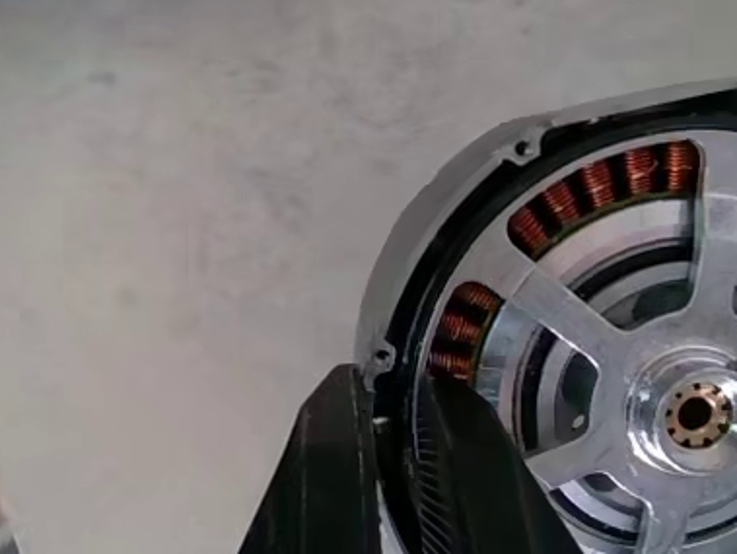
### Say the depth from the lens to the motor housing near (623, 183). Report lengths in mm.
96mm

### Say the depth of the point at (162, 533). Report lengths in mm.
208mm

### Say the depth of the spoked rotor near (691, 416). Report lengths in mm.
95mm

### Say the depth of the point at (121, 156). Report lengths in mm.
223mm

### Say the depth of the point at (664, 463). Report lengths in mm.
95mm

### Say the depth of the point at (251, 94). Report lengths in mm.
217mm

